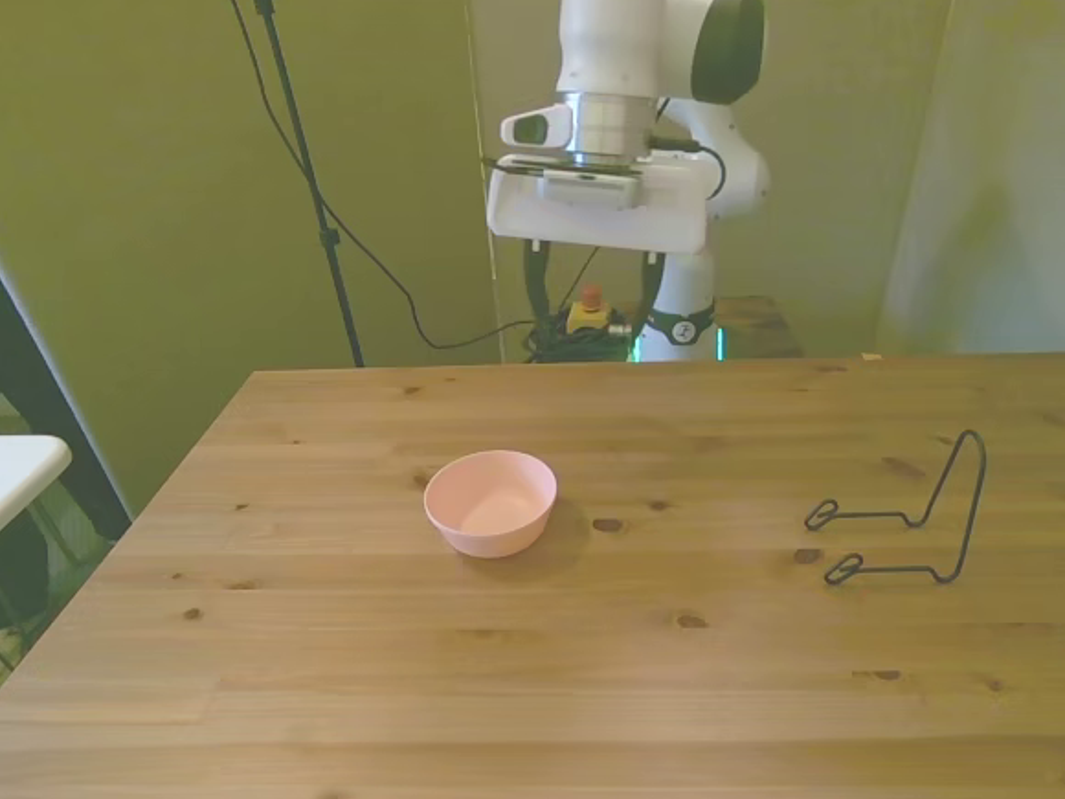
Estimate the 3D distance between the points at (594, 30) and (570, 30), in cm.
2.3
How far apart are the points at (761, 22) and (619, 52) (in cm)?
15.0
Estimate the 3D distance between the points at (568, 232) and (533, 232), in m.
0.033
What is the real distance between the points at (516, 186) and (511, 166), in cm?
1.9
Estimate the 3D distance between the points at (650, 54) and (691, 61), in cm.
6.6
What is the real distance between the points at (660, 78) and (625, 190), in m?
0.115
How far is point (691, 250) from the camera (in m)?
0.641
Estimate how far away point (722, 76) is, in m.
0.639
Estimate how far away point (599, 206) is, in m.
0.642
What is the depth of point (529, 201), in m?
0.653
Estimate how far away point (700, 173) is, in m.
0.619
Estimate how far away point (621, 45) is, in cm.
57.3
